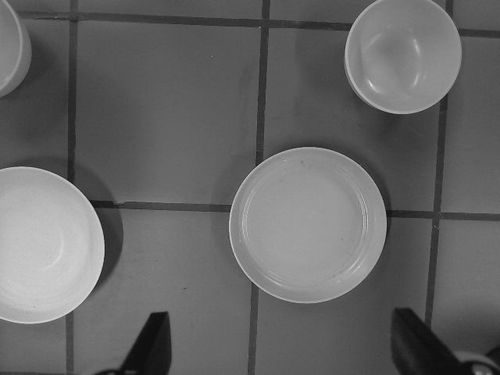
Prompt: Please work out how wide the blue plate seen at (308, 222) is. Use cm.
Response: 20.3 centimeters

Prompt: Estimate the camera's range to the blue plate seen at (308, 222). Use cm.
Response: 47.9 centimeters

